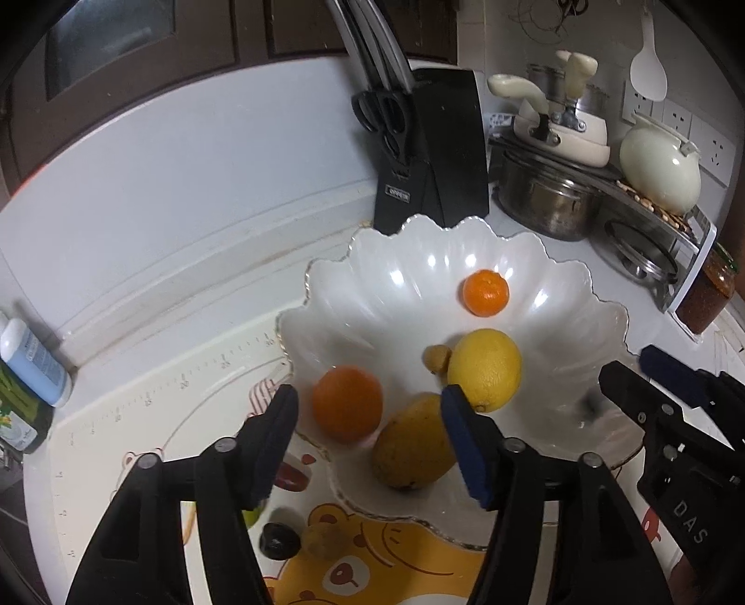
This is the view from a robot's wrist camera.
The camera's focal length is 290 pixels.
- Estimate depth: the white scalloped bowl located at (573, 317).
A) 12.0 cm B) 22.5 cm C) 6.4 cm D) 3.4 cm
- B)
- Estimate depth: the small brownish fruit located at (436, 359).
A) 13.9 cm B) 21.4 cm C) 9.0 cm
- B)
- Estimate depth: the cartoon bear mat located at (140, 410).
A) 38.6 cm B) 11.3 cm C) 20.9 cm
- C)
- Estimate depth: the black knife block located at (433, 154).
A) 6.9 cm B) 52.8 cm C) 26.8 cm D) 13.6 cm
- C)
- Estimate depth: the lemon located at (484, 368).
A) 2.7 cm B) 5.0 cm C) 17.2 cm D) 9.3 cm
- C)
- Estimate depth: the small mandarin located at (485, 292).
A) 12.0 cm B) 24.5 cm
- B)
